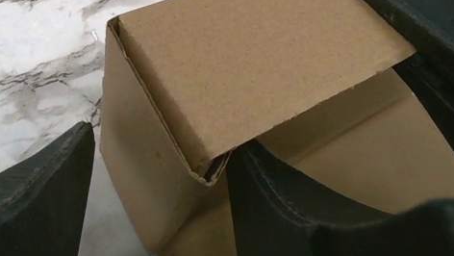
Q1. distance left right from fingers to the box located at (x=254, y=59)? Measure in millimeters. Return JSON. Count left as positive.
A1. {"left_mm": -28}

